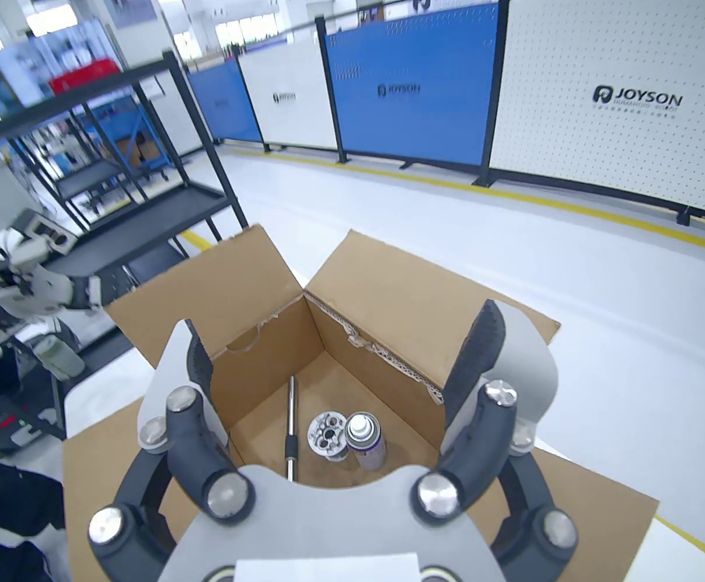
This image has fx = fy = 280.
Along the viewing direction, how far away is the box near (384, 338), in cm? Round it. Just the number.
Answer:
34
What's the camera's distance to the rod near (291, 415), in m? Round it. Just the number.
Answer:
0.44
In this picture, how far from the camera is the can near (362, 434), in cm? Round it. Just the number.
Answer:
32
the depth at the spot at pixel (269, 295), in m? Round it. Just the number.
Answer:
0.41
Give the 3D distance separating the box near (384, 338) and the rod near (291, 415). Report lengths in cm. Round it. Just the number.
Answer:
21
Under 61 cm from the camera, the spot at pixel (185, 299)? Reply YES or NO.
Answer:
YES
